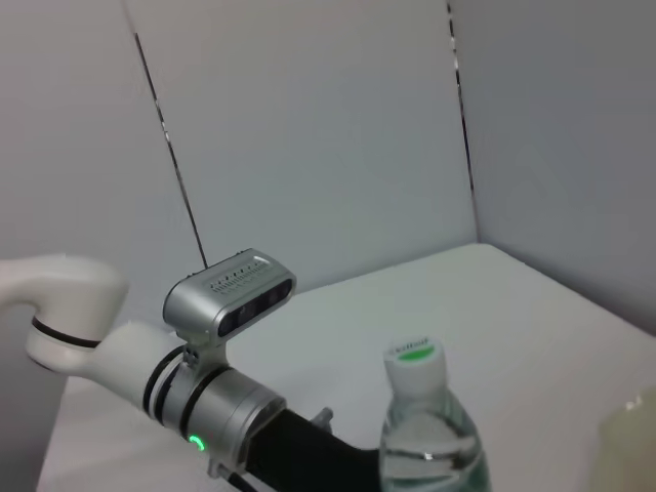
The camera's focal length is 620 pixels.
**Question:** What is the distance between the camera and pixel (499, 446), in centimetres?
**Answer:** roughly 50.4 cm

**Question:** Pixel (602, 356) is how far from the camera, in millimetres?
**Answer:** roughly 587 mm

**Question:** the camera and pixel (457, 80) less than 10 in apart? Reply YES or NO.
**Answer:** NO

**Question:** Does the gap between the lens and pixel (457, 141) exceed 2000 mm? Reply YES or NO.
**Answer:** NO

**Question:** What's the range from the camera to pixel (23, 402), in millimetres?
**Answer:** roughly 830 mm

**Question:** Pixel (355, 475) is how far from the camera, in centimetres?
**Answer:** roughly 35.9 cm

